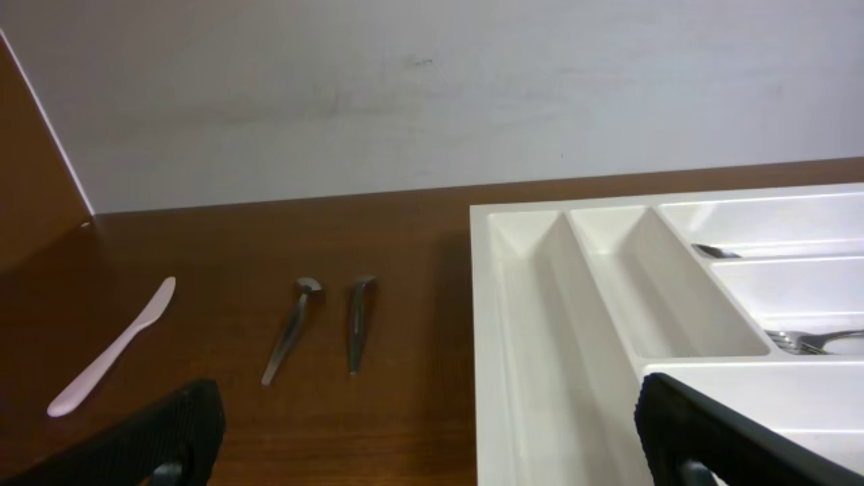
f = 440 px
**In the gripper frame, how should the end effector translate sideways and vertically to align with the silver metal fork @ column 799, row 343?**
Right by 0.264m, down by 0.129m

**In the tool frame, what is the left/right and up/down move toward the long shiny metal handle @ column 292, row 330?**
Left by 0.121m, down by 0.160m

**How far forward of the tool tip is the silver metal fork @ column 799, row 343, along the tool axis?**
0.178m

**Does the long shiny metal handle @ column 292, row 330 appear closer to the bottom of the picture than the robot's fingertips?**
No

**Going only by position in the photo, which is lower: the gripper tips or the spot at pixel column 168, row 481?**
The spot at pixel column 168, row 481

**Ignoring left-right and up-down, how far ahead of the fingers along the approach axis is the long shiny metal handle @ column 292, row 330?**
0.235m

